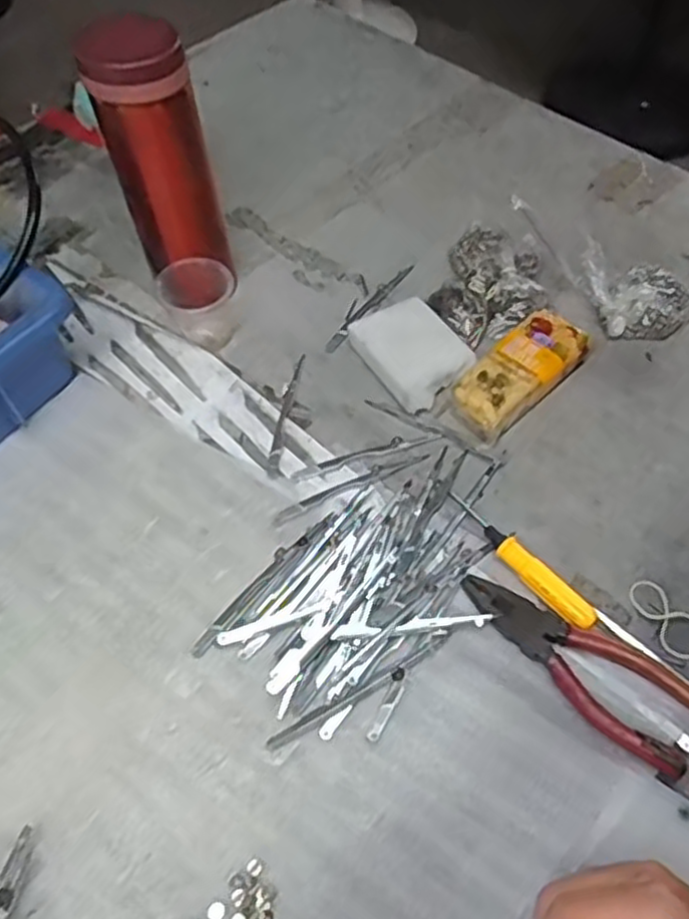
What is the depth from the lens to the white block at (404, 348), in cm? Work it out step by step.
Edge pixels: (349, 326), (432, 408)
Actual span parallel to the image plane ≈ 8.4 cm
Apparent span = √((432 − 349)² + (408 − 326)²) = 117 px
Focal length ≈ 740 px
Distance from the camera = focal length × actual span / apparent span = 740 × 8.4 / 117 = 53.1 cm
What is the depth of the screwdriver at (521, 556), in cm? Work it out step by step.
Edge pixels: (451, 498), (593, 627)
Actual span parallel to the image plane ≈ 11.6 cm
Apparent span = √((593 − 451)² + (627 − 498)²) = 192 px
Distance from the camera = focal length × actual span / apparent span = 740 × 11.6 / 192 = 44.7 cm
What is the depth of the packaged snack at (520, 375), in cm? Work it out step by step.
Edge pixels: (463, 420), (570, 323)
Actual span parallel to the image plane ≈ 10.1 cm
Apparent span = √((570 − 463)² + (420 − 323)²) = 144 px
Distance from the camera = focal length × actual span / apparent span = 740 × 10.1 / 144 = 51.9 cm
